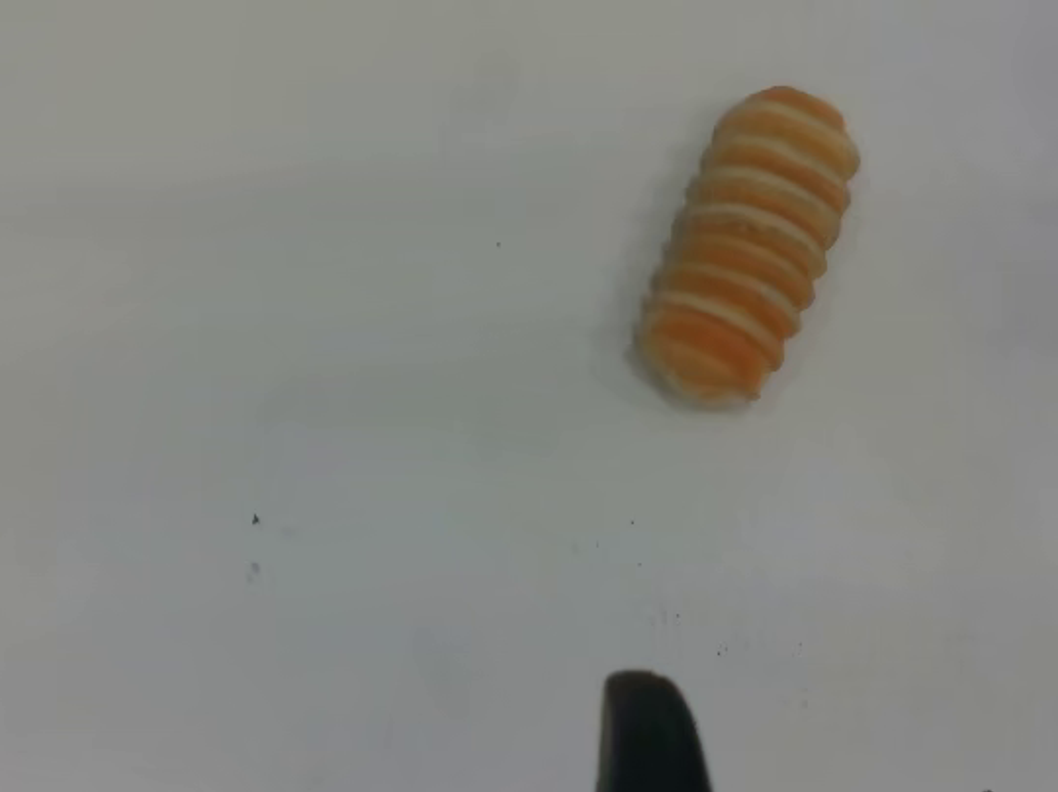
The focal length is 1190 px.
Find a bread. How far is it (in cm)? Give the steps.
Position in the image: (755, 233)
Endpoints: (679, 219), (819, 274)
Size in pixels = √((819 − 679)² + (274 − 219)²) = 150 px
Real size ≈ 6.1 cm
Distance from the camera = focal length × real size ÷ size in pixels = 1190 × 6.1 ÷ 150 = 48.4 cm
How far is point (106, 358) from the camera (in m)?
0.52
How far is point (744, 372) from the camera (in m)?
0.47
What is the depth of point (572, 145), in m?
0.55
